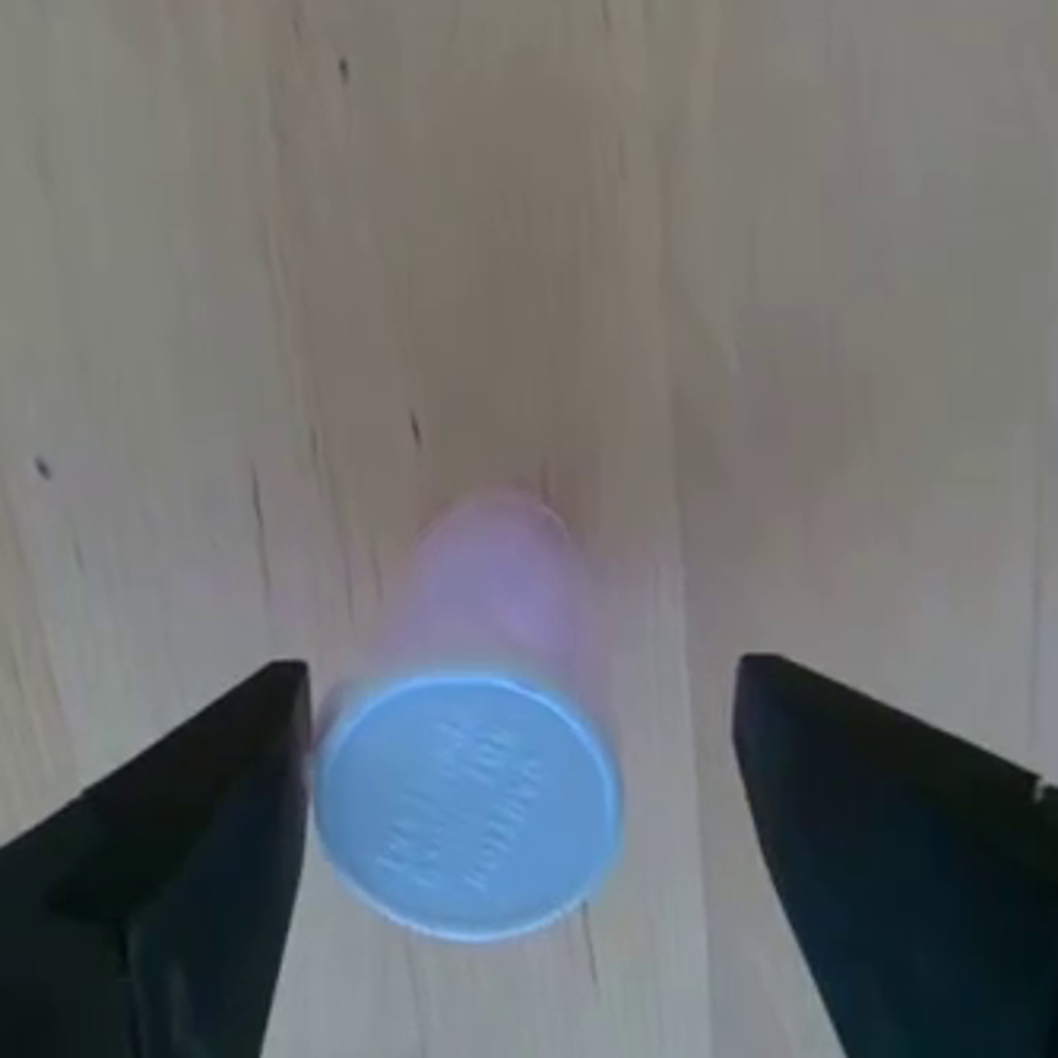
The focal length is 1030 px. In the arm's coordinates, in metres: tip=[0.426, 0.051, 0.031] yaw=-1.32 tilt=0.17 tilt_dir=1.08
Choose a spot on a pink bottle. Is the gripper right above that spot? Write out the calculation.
Pink bottle: pixel (479, 774)
Spot straight below the gripper: (537, 703)
Offset right in the image ~ -0.005 m
Offset up in the image ~ 0.002 m
Image right, in the arm's axes = (cos(yaw), sin(yaw)) = (cos(-1.32), sin(-1.32)) = (0.248, -0.969)
Image up, in the arm's axes = (-sin(yaw), cos(yaw)) = (0.969, 0.248)
Move = offset right * image right + offset up * image up = -0.005 * (0.248, -0.969) + 0.002 * (0.969, 0.248) = (0.001, 0.005) m
New position = tip + move = (0.426, 0.051) + (0.001, 0.005) = (0.427, 0.056) m
Length of the move = sqrt(0.001**2 + 0.005**2) = 0.005 m
Lined up (within 0.02 m)? 0.005 < 0.02, so yes
